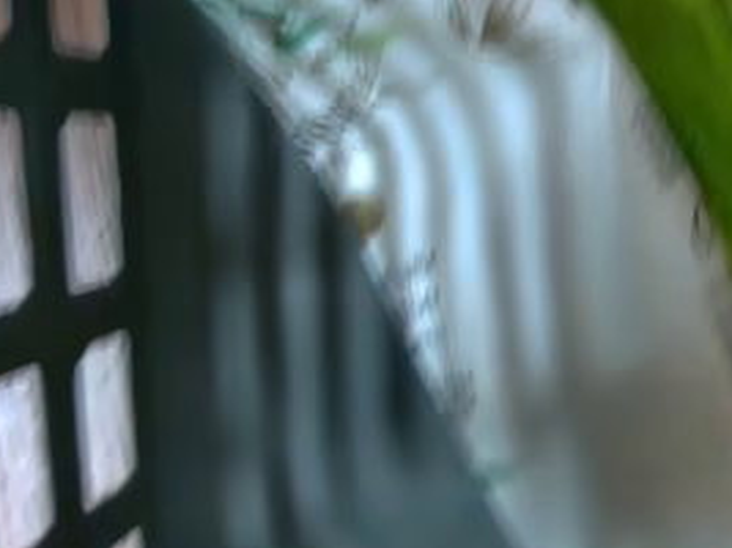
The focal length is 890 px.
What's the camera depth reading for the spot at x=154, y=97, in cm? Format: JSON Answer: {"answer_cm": 15.9}
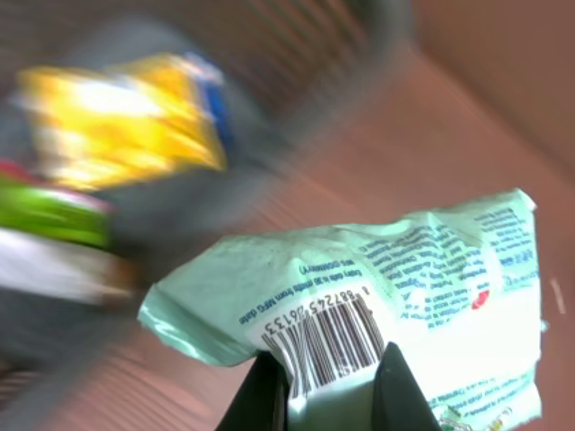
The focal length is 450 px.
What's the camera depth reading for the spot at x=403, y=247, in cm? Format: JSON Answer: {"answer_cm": 9.3}
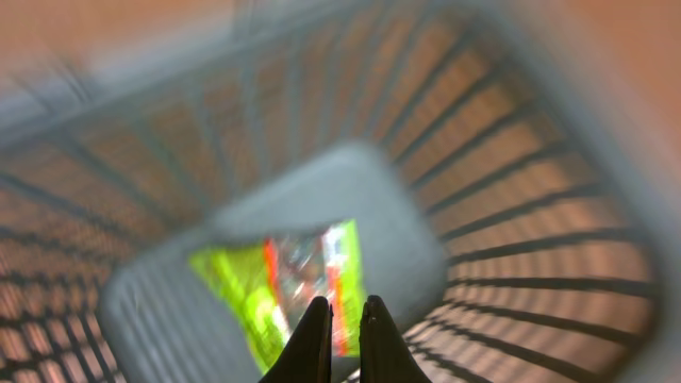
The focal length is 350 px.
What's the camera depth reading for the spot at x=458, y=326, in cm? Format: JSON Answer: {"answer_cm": 31.3}
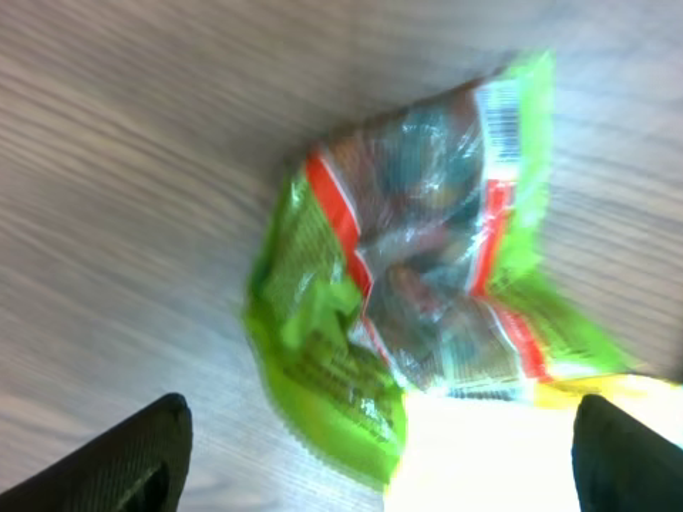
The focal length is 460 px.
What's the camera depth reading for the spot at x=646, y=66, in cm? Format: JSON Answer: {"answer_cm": 18.0}
